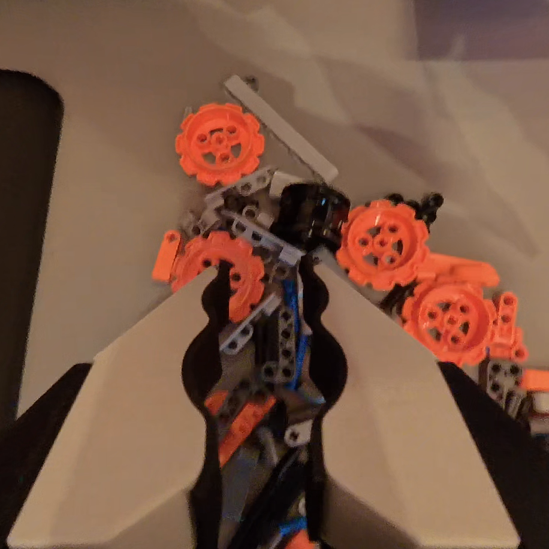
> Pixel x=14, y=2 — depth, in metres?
about 0.254 m
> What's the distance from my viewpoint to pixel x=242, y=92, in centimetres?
about 23.5 cm
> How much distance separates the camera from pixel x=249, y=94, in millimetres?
about 234 mm
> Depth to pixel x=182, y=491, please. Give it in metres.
about 0.067 m
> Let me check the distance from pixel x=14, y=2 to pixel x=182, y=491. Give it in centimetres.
about 27.8 cm
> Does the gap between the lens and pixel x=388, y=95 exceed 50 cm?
no
